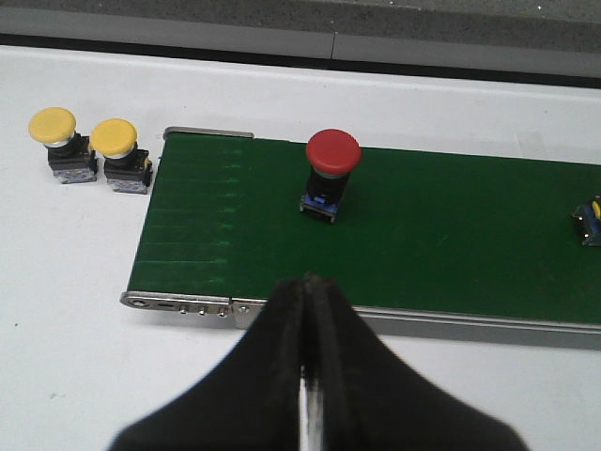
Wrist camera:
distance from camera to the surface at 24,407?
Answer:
36 cm
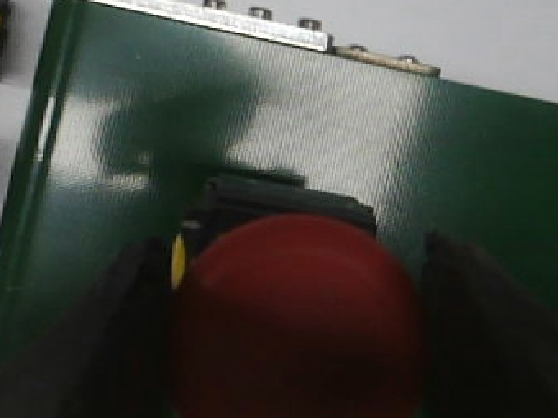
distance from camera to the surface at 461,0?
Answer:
30 cm
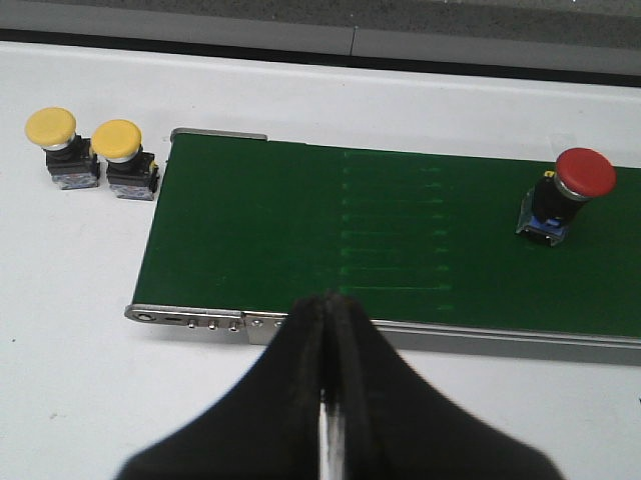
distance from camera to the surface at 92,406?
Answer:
37 cm
